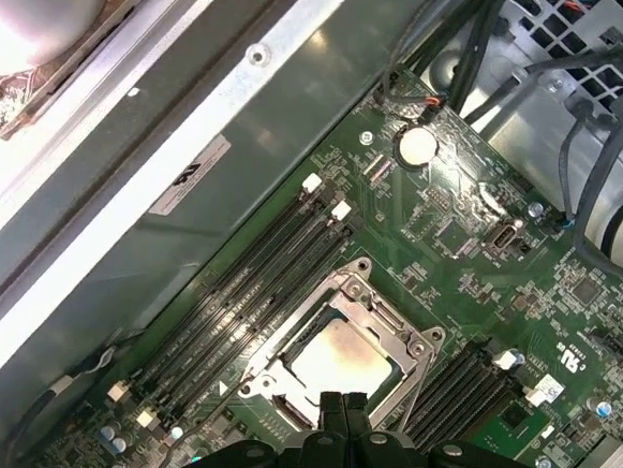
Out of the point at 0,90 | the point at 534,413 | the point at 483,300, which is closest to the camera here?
the point at 534,413

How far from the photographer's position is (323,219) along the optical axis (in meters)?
0.231

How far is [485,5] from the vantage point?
0.238 m

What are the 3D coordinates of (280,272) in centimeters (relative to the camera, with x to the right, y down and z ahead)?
(-1.7, 2.1, 23.1)

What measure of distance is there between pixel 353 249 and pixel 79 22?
20.3cm

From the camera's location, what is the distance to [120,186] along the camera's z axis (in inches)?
3.37

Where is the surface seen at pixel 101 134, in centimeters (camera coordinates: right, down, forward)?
(-4.1, -2.0, 8.5)

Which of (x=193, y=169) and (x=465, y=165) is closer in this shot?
(x=193, y=169)

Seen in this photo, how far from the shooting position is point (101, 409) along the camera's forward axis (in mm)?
233

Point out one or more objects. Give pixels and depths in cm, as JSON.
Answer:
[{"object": "silver cpu cover", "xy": [380, 307], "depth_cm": 22.5}, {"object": "case wall", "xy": [223, 123], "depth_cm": 8.6}]

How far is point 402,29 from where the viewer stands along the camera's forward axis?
0.647ft

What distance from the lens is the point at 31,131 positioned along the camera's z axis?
26.3cm

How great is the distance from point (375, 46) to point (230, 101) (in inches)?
4.51

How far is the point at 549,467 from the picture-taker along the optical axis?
8.88 inches

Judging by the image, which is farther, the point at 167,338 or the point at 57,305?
the point at 167,338

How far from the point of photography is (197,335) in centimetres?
23.1

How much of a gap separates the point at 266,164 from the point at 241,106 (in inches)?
3.93

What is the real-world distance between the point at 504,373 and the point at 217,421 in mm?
156
